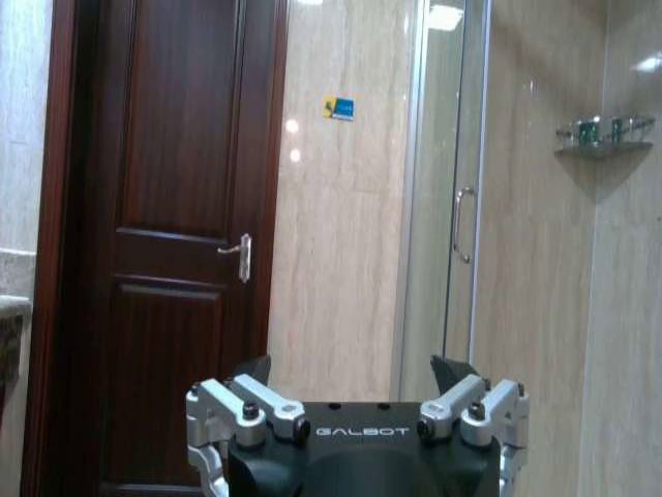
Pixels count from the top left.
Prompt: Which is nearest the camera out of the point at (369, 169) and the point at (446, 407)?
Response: point at (446, 407)

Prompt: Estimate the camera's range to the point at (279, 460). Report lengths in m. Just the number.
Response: 0.12

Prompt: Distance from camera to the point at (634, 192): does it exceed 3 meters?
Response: No

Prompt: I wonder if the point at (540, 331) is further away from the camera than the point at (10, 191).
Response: Yes

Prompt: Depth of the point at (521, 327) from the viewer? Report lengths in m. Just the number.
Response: 1.40

